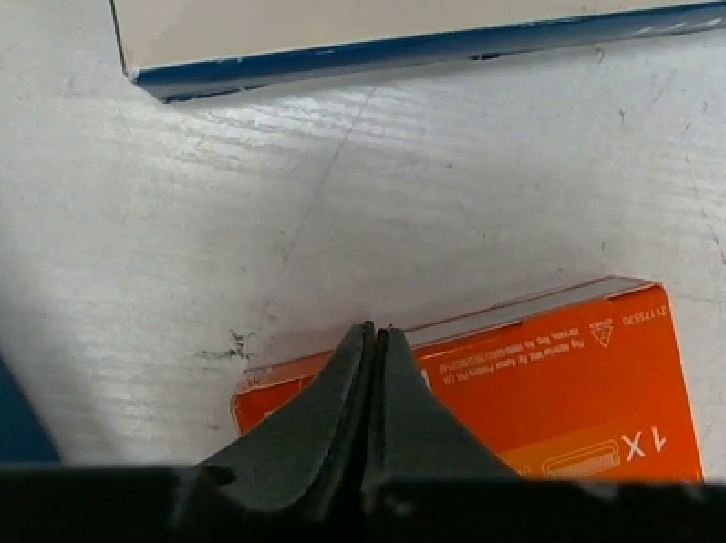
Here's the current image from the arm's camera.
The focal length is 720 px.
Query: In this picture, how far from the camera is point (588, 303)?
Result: Approximately 0.150 meters.
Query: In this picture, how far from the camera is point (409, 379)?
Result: Approximately 0.110 meters.
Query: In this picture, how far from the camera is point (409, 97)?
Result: Approximately 0.170 meters.
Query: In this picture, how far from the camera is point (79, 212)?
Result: Approximately 0.167 meters.
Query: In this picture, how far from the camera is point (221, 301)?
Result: Approximately 0.172 meters.
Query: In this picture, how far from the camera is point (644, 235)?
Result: Approximately 0.180 meters.
